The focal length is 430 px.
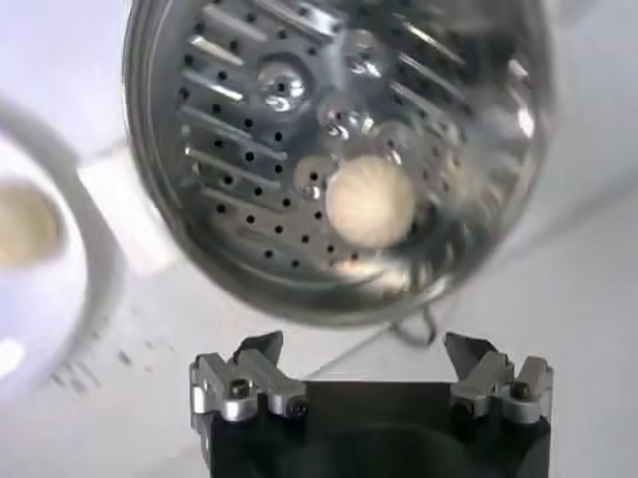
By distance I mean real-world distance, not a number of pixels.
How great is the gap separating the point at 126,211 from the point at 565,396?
467 millimetres

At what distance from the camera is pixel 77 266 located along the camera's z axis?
17.65 inches

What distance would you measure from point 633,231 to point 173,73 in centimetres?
50.3

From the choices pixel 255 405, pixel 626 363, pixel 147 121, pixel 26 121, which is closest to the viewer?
pixel 255 405

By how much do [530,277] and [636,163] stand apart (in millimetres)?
235

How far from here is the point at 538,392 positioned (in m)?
0.145

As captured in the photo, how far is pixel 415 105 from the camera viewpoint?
0.386 metres

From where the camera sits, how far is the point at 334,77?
36.2 centimetres

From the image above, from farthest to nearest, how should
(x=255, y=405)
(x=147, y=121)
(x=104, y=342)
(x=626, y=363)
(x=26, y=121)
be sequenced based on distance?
1. (x=104, y=342)
2. (x=26, y=121)
3. (x=626, y=363)
4. (x=147, y=121)
5. (x=255, y=405)

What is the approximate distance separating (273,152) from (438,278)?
0.175 meters

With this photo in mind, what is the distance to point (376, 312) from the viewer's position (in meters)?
0.331

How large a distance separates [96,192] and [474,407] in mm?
429

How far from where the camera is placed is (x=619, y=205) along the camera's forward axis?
509 mm

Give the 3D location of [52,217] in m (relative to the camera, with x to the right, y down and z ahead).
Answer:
(-0.264, -0.021, 0.438)

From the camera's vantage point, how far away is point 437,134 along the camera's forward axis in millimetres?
397

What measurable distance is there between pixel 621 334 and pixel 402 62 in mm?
324

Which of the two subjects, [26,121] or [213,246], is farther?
[26,121]

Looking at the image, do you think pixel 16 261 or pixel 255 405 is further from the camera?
pixel 16 261

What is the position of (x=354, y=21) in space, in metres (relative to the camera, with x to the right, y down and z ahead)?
(0.030, -0.183, 0.356)

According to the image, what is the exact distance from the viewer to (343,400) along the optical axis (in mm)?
155

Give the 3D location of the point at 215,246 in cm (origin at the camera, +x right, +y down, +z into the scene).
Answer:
(-8.1, 0.6, 34.2)

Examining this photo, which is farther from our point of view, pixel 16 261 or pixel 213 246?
pixel 16 261

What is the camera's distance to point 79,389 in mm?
475
